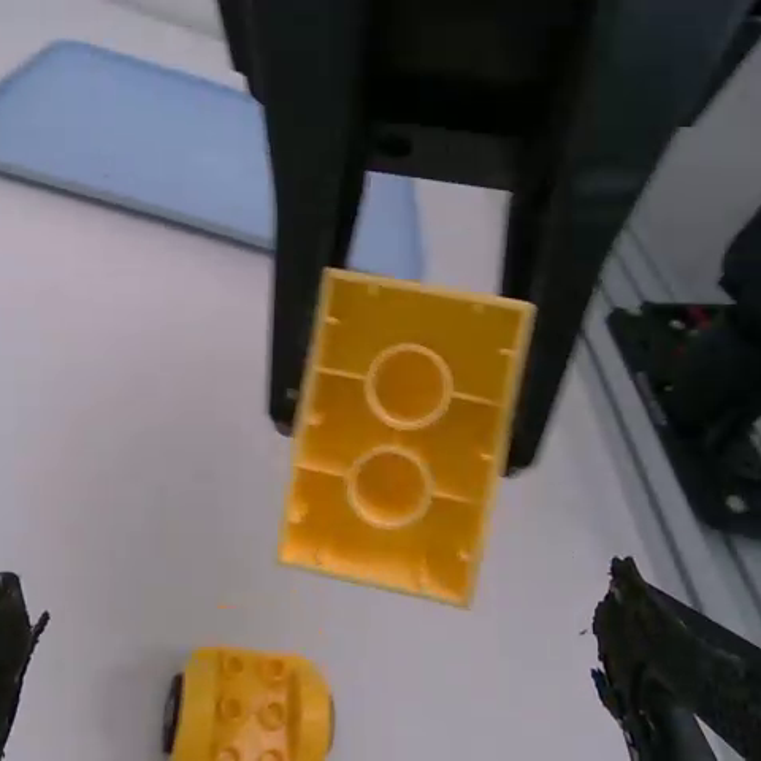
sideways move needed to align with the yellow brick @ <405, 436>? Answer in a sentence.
Centering the tool tip on the yellow brick @ <405, 436> calls for a sideways translation of 0.6 in right.
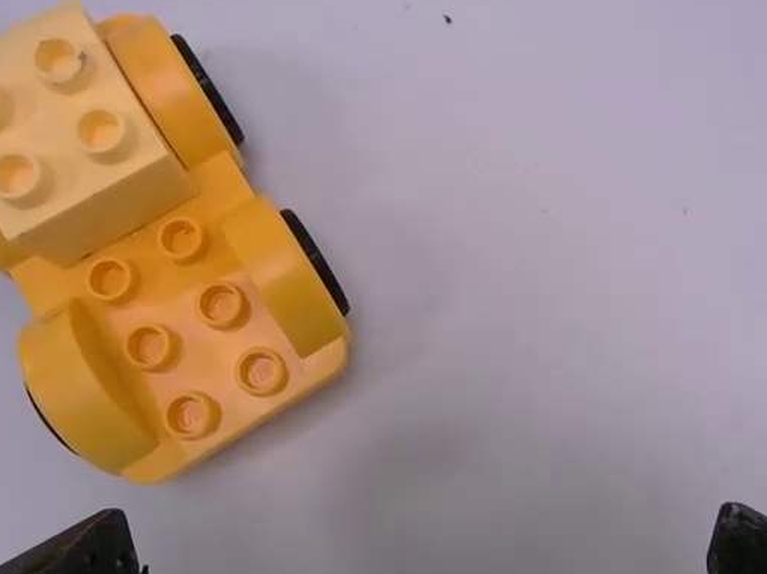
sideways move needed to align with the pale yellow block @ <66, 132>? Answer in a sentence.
Centering the tool tip on the pale yellow block @ <66, 132> calls for a sideways translation of 2.5 in left.
